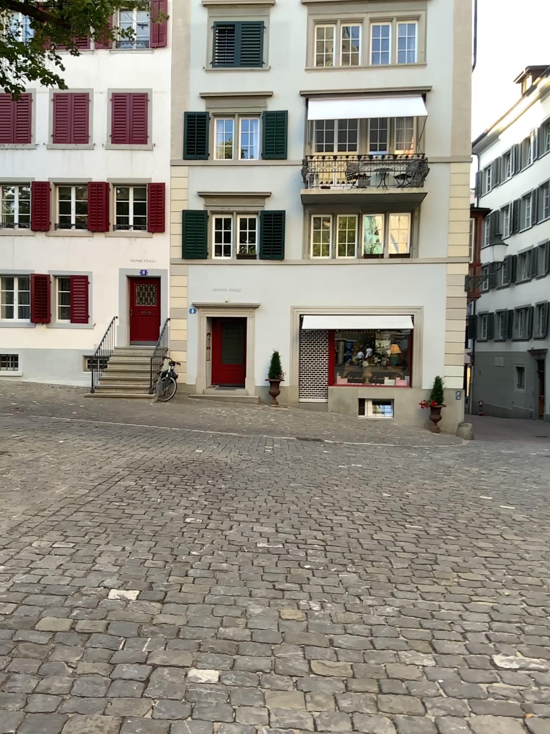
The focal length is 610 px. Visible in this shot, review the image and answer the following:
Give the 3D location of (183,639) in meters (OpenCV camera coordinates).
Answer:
(-0.41, 1.26, 2.75)

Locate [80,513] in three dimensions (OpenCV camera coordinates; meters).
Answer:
(-1.43, 1.14, 4.50)

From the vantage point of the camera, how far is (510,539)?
4734mm

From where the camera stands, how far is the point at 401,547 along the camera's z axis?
4.35 metres

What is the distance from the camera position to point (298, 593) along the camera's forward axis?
3.36 m

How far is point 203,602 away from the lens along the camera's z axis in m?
3.17

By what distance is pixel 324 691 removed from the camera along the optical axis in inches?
93.3

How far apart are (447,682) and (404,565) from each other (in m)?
1.46

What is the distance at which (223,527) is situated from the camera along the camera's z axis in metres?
4.50

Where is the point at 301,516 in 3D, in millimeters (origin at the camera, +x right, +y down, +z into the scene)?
(218, 1275, 4957)

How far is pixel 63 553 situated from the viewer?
12.2 ft

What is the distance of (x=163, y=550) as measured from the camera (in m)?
3.91

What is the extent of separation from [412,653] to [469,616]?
2.02 feet

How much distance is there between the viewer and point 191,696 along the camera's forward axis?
2.29 meters
